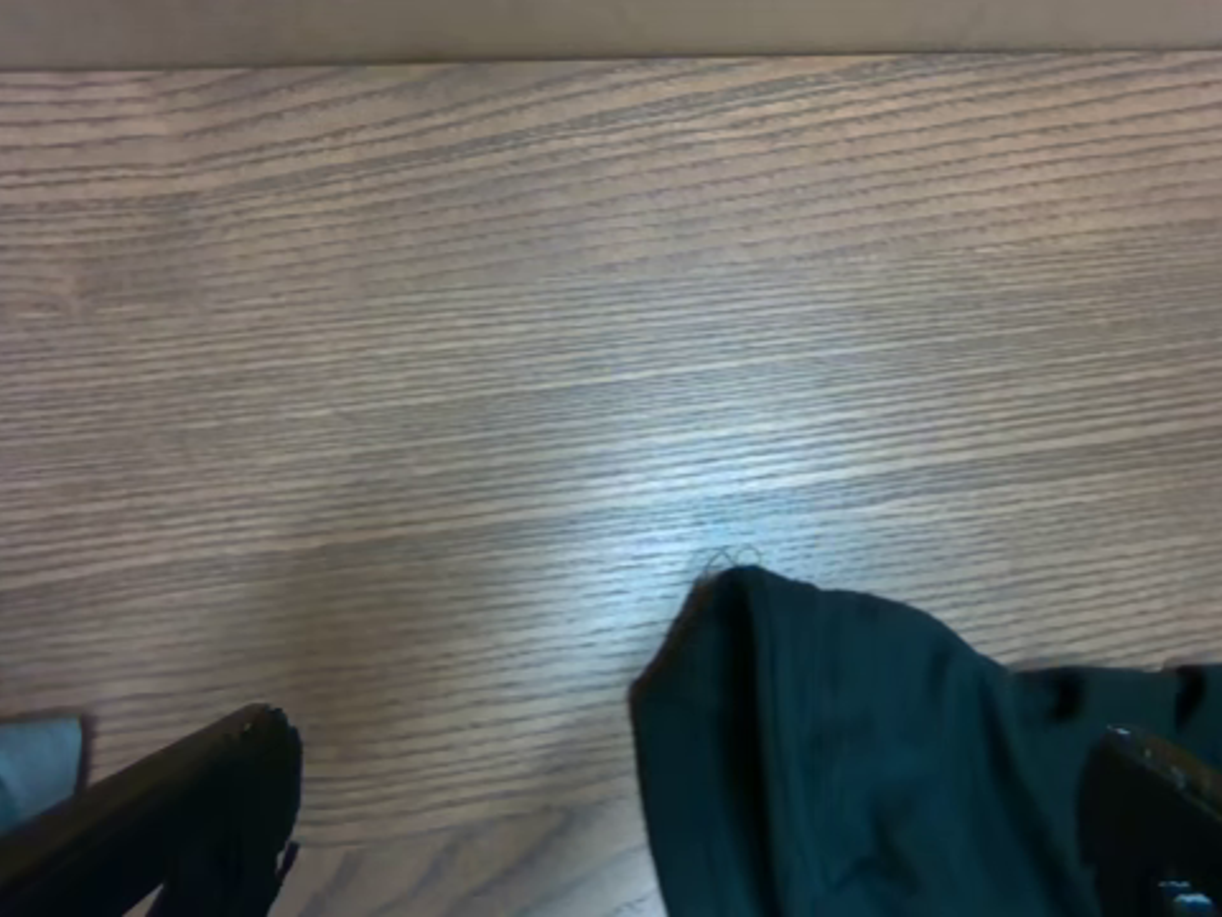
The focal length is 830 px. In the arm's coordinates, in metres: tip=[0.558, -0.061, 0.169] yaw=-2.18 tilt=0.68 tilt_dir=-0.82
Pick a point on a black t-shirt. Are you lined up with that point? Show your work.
Black t-shirt: at (897, 742)
Spot straight below the gripper: (599, 677)
Offset right in the image ≈ 0.086 m
Offset up in the image ≈ -0.017 m
Image right, in the arm's axes = (cos(yaw), sin(yaw)) = (cos(-2.18), sin(-2.18)) = (-0.572, -0.820)
Image up, in the arm's axes = (-sin(yaw), cos(yaw)) = (0.820, -0.572)
Move = offset right · image right + offset up · image up = 0.086 · (-0.572, -0.820) + (-0.017) · (0.820, -0.572) = (-0.063, -0.061) m
New position = tip + move = (0.558, -0.061) + (-0.063, -0.061) = (0.495, -0.122) m
Length of the move = √((-0.063)² + (-0.061)²) = 0.088 m
Lined up (within 0.02 m)? 0.088 ≥ 0.02, so no
